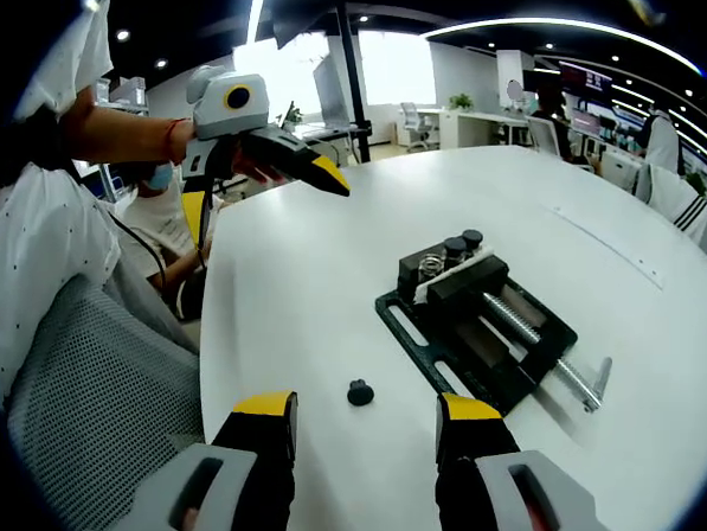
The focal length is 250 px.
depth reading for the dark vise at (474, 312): 18.5 cm
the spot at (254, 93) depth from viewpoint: 19.0 cm
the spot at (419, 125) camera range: 361.2 cm
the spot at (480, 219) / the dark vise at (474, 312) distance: 21.2 cm
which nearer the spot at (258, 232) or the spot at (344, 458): the spot at (344, 458)
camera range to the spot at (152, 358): 16.5 cm
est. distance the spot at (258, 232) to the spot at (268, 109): 23.0 cm
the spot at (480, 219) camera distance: 34.2 cm
